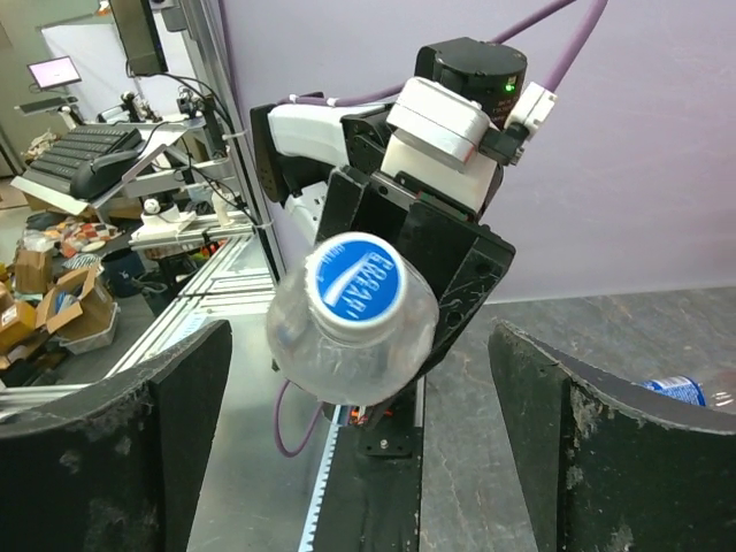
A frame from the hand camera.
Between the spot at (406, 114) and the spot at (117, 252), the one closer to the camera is the spot at (406, 114).
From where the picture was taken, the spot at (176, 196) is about 141 centimeters away.
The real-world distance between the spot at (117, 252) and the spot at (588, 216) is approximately 297 centimeters.
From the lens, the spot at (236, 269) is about 112 centimeters away.
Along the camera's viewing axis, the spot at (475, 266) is 23 centimeters out.
